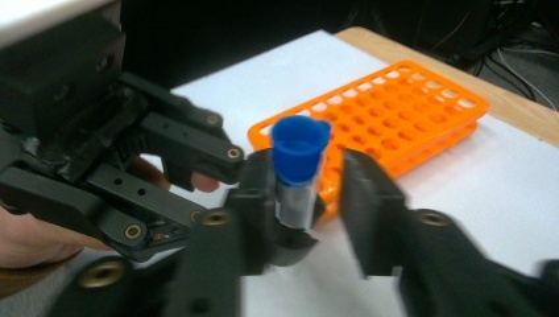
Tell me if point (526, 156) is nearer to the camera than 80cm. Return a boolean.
true
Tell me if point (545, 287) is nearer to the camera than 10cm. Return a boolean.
true
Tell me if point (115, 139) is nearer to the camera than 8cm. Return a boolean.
false
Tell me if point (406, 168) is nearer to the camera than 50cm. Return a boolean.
true
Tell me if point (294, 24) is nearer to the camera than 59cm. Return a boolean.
false
